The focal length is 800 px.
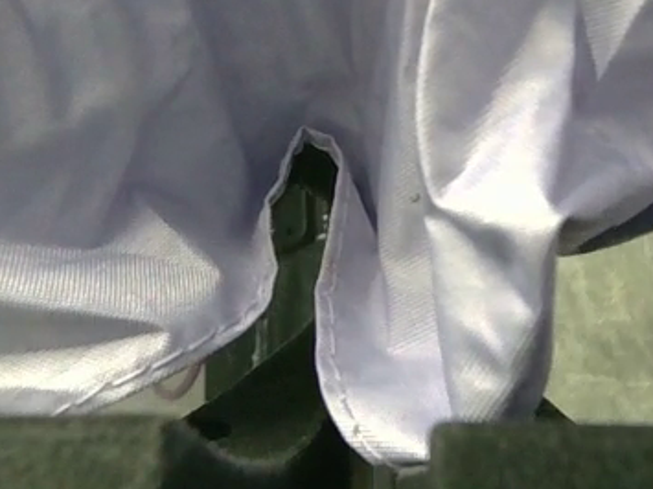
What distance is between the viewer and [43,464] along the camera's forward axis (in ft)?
0.116

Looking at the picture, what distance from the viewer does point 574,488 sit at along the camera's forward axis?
0.032m

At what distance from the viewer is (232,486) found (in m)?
0.045

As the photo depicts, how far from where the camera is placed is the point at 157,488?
0.035 metres

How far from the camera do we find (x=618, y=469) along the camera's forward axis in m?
0.032

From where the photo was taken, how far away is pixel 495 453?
0.108 ft
